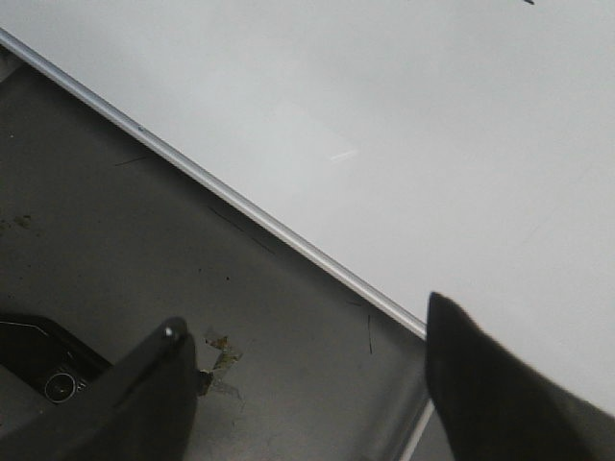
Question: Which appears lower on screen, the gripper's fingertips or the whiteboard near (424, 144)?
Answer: In the photo, the gripper's fingertips appear lower than the whiteboard near (424, 144).

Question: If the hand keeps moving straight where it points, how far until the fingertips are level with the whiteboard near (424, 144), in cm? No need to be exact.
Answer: 28 centimeters or so.

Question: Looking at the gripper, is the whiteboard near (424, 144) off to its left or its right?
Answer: Should be right.

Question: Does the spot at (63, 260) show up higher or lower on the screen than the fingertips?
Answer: In the picture, the spot at (63, 260) appears higher than the fingertips.

